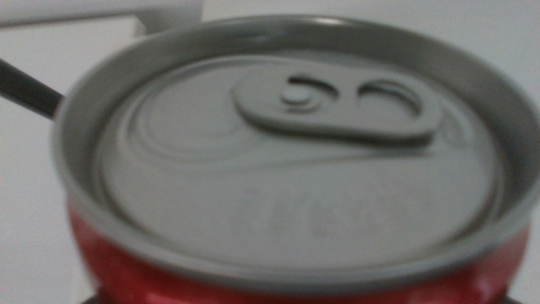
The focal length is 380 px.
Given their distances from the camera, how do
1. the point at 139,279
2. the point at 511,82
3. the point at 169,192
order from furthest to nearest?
the point at 511,82 > the point at 169,192 > the point at 139,279

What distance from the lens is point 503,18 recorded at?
398 millimetres

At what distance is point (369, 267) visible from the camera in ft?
0.364

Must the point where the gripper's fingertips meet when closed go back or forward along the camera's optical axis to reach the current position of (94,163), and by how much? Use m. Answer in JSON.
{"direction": "forward", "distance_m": 0.159}

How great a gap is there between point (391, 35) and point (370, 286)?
0.303 meters

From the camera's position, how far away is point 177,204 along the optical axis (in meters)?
0.255

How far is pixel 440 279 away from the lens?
0.082m

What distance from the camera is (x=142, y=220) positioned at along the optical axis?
0.779 feet

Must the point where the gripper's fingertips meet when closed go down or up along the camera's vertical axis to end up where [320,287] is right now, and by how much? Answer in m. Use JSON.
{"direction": "down", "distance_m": 0.061}

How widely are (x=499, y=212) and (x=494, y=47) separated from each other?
17.7 cm

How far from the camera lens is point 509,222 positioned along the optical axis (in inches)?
11.05

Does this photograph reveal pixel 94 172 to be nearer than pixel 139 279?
No

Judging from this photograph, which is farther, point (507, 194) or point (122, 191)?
point (507, 194)

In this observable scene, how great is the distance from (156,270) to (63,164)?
0.260 m

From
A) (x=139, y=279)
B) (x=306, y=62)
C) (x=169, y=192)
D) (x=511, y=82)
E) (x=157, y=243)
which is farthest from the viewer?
(x=511, y=82)

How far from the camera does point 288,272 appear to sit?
275 millimetres

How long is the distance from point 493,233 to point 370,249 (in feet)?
0.694

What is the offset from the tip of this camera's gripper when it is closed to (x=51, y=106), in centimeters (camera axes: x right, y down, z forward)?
(-13.6, -5.9, 11.4)

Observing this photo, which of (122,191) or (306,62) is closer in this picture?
(122,191)

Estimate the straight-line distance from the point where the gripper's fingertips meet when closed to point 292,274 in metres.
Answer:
0.162

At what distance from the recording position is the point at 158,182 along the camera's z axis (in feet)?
0.868

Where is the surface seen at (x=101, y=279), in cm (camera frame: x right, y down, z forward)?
(-9.9, 7.6, 22.7)

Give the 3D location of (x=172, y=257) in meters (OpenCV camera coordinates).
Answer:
(-0.024, 0.026, 0.094)

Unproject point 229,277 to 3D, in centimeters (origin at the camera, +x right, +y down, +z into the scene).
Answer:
(-2.8, 8.8, 27.0)

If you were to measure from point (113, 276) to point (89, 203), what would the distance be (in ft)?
0.175

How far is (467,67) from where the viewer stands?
39.9 cm
